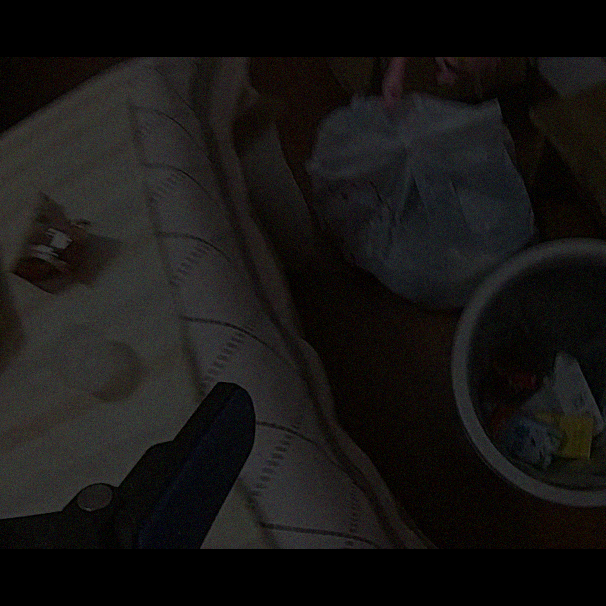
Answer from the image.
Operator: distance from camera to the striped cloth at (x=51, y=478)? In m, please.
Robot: 0.308
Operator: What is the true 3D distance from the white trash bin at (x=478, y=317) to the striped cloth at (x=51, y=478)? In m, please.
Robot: 0.374
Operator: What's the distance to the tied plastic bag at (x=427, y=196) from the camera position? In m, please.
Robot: 0.705
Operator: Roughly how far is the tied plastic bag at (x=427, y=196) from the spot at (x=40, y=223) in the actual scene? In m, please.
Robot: 0.519
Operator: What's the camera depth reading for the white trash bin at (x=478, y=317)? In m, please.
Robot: 0.452
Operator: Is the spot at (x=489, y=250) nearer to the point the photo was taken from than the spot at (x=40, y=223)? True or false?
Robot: False.
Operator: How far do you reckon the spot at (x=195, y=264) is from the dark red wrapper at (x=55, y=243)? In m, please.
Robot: 0.106
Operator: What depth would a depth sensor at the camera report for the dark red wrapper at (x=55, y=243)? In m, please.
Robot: 0.339
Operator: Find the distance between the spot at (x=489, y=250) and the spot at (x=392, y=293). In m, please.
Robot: 0.157
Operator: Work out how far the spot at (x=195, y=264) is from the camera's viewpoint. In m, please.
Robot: 0.339
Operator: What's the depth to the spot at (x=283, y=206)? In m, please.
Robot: 0.692
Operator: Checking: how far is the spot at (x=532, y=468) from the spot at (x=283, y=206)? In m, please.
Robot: 0.452
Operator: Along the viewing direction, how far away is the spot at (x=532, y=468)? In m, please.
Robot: 0.547
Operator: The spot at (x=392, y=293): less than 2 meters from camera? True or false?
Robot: True.
